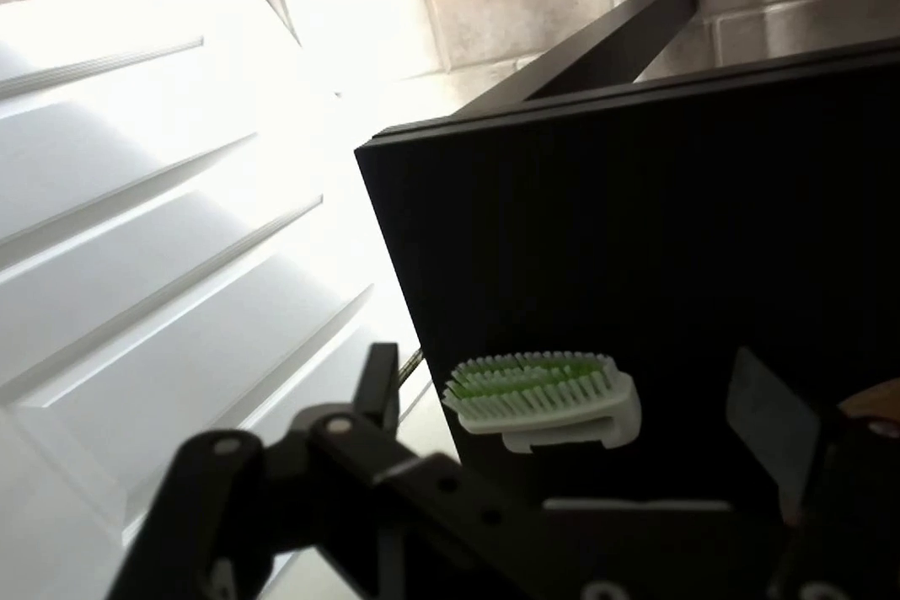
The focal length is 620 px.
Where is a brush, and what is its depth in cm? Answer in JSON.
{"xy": [542, 405], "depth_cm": 32.8}
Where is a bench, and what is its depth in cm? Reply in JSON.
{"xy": [664, 236], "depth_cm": 27.8}
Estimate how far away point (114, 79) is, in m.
0.828
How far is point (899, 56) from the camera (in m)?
0.212
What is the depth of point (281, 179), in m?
0.972
